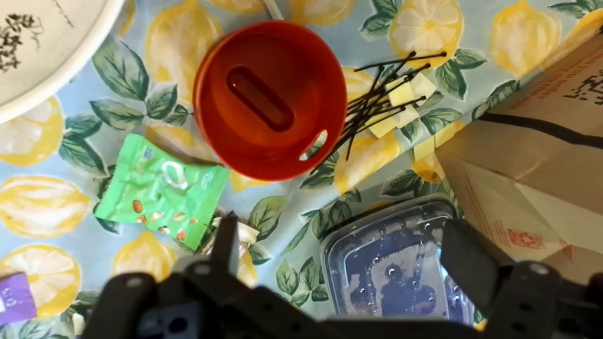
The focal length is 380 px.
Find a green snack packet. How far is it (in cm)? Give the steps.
Pixel: (162, 194)
Endpoints: (114, 174), (214, 212)
Size in the image = √((214 - 114)² + (212 - 174)²) = 107 px
True size ≈ 9.5 cm
Depth = focal length × true size / size in the image = 380 × 9.5 / 107 = 33.7 cm
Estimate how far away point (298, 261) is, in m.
0.412
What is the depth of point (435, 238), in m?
0.372
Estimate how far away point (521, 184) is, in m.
0.311
